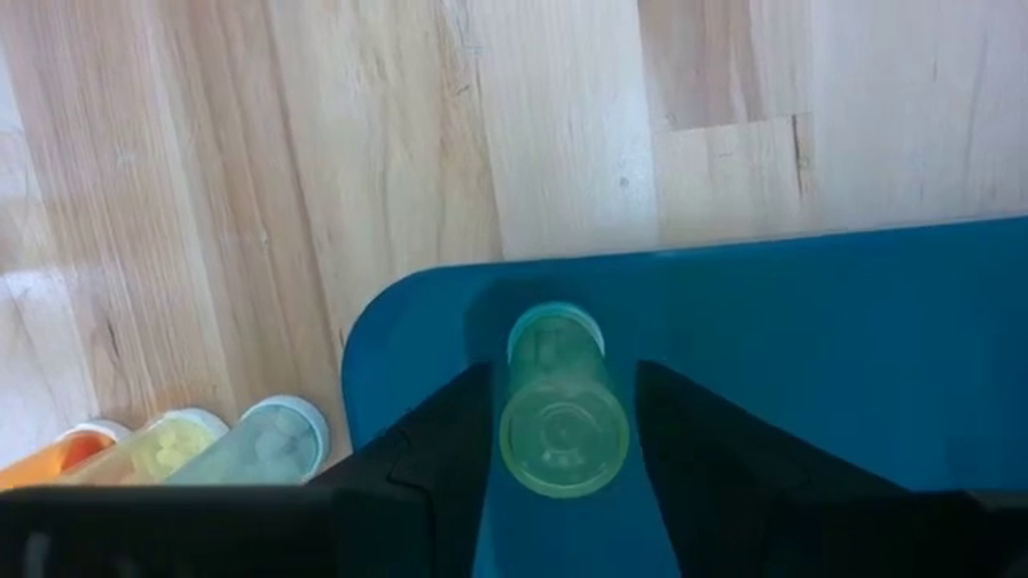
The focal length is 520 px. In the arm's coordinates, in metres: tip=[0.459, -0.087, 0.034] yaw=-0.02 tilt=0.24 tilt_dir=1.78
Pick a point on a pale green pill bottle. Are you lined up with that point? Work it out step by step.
Pale green pill bottle: at (562, 419)
Spot straight below the gripper: (567, 380)
Error right in the image ≈ -0.002 m
Error up in the image ≈ 0.000 m
Image right, in the arm's axes = (cos(yaw), sin(yaw)) = (cos(-0.02), sin(-0.02)) = (1.000, -0.020)
Image up, in the arm's axes = (-sin(yaw), cos(yaw)) = (0.020, 1.000)
Move = error right × image right + error up × image up = -0.002 × (1.000, -0.020) + 0.000 × (0.020, 1.000) = (-0.002, 0.000) m
Goal = tip + move = (0.459, -0.087) + (-0.002, 0.000) = (0.457, -0.087) m
Distance to move = √((-0.002)² + 0.000²) = 0.002 m
Lined up (within 0.02 m)? 0.002 < 0.02, so yes
